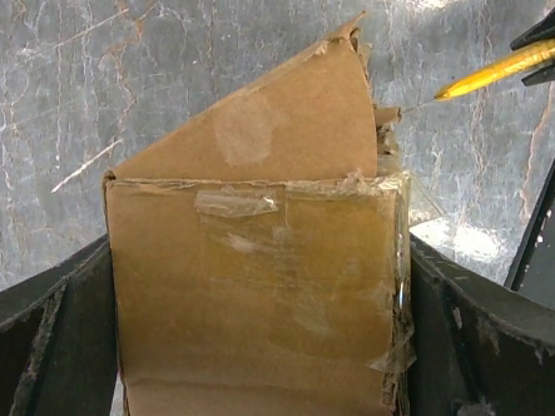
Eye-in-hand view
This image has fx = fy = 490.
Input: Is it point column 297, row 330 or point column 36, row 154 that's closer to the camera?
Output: point column 297, row 330
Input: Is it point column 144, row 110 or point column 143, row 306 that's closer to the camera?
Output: point column 143, row 306
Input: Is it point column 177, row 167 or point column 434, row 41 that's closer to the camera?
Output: point column 177, row 167
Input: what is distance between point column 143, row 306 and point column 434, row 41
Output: 274 mm
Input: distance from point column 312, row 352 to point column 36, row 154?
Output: 306 mm
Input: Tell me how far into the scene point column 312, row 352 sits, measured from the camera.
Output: 115 mm
